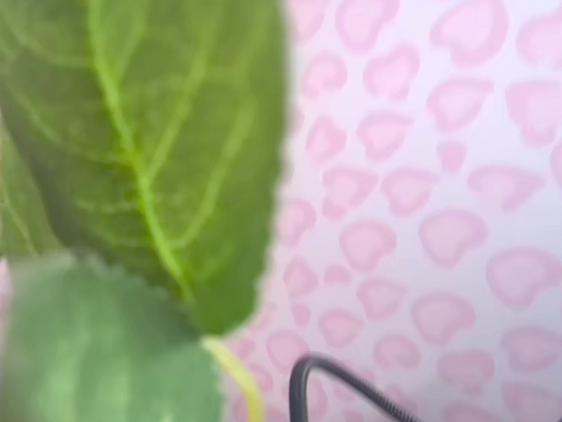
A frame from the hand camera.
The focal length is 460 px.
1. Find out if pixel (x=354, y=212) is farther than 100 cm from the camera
nope
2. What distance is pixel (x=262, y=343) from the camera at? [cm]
That's 79.4 cm.
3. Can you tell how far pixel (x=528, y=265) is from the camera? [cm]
The depth is 67.4 cm.
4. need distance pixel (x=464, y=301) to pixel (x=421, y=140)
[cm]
About 20.4 cm.
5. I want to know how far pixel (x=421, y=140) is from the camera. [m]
Roughly 0.679 m.
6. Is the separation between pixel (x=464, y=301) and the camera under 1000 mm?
yep
